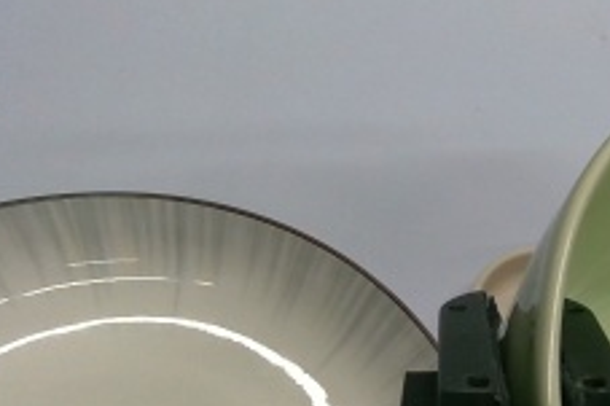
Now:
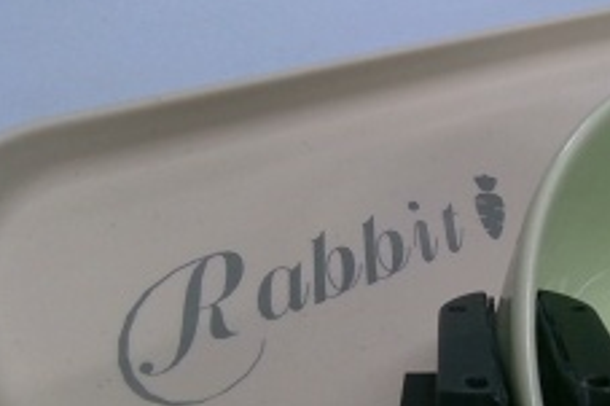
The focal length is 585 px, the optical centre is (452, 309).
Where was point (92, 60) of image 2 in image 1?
[516, 203]
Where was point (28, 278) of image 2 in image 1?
hidden
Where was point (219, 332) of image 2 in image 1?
hidden
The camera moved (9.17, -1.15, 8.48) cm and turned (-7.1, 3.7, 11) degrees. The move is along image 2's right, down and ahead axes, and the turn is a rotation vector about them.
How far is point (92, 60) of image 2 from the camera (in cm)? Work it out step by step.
Same point in image 1: (516, 203)
Lens distortion: small
Corrected for the turn = (516, 203) rotated by (7.1, -3.7, -11) degrees = (451, 120)
Disparity in x = 451 − 92 = 359 px
Pixels from centre = 451 − 452 = -1 px
Depth = (focal length × move right − pixels from centre × move ahead) ÷ disparity = (585 × 9.17 − (-1) × 8.48) ÷ 359 = (5364.45 − (-8.48)) ÷ 359 = 5372.93 ÷ 359 = 15.0 cm
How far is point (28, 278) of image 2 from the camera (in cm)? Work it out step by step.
Same point in image 1: hidden, so can't triangulate
Depth by eye ≈ 12.0 cm
